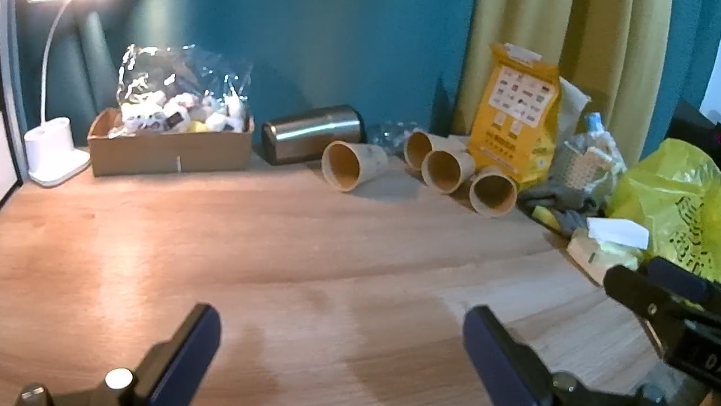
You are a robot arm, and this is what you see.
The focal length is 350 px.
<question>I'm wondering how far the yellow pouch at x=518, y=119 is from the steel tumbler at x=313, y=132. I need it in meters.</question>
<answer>0.353 m</answer>
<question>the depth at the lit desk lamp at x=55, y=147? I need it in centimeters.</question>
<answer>38.9 cm</answer>
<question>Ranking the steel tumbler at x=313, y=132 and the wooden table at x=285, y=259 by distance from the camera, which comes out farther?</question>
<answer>the steel tumbler</answer>
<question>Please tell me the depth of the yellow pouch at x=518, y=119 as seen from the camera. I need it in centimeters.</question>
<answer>51.9 cm</answer>
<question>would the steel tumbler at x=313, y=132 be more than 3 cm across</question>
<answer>yes</answer>
